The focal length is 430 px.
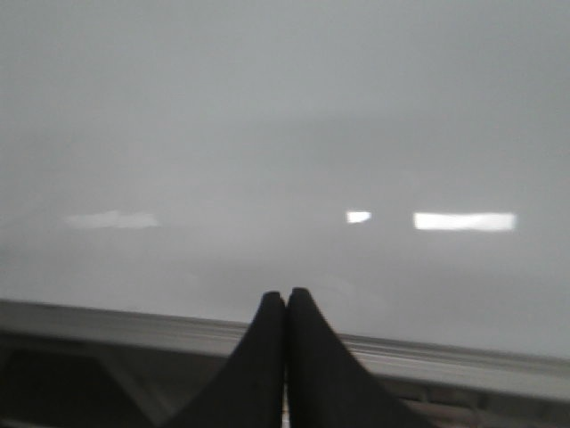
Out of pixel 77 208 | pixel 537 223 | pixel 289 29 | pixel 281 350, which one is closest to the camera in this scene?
pixel 281 350

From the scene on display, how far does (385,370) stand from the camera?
22.4 centimetres

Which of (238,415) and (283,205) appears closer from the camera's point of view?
(238,415)

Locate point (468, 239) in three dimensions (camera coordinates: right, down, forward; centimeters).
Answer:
(8.6, 1.7, 21.0)

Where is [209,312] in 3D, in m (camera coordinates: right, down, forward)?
(-0.044, 0.061, 0.245)

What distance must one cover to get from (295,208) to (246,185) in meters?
0.03

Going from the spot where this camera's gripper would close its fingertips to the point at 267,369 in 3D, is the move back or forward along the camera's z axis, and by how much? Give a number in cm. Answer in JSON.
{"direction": "back", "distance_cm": 4.0}

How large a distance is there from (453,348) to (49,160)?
9.72 inches

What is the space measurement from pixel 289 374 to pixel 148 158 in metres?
0.18

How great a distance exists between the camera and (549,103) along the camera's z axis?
20.0 centimetres

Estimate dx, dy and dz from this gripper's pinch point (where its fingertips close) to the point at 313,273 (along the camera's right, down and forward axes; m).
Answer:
(0.013, 0.004, 0.111)

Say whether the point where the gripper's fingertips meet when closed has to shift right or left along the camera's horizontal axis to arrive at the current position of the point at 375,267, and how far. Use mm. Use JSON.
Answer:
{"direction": "right", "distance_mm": 43}

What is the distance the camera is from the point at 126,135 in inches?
9.80

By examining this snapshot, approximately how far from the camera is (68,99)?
25.6 cm

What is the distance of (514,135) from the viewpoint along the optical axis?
0.20 metres

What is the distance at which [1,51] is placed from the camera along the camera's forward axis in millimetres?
264

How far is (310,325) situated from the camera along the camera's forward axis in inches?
3.66

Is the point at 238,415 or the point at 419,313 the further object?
the point at 419,313

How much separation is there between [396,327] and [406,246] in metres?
0.04

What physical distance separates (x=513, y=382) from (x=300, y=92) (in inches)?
6.88

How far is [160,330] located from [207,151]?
0.11 meters

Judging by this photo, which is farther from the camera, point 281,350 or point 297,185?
point 297,185

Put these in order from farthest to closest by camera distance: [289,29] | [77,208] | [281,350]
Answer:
1. [77,208]
2. [289,29]
3. [281,350]

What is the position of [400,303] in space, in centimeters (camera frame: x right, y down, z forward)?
(5.6, 4.9, 21.9)

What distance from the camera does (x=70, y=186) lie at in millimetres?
258

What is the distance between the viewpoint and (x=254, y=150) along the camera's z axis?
9.15 inches

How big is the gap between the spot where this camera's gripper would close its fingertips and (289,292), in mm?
117
